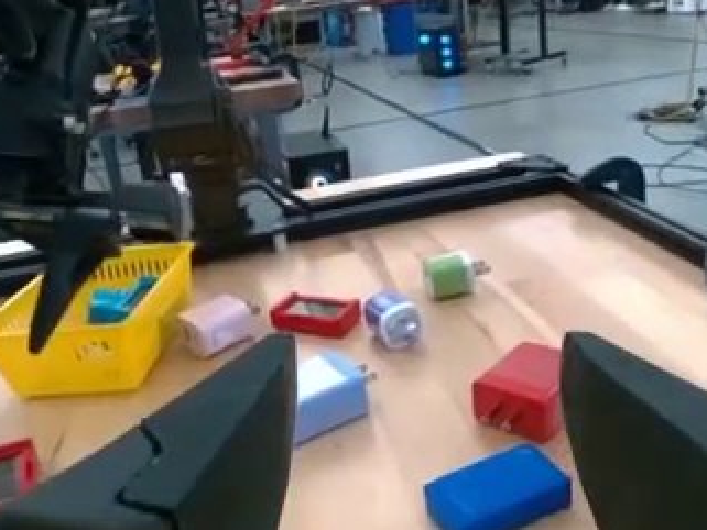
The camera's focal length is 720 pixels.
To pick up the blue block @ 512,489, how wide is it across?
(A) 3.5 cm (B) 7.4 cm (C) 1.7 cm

A

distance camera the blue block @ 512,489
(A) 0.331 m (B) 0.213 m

A

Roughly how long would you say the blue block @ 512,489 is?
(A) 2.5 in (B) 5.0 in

A

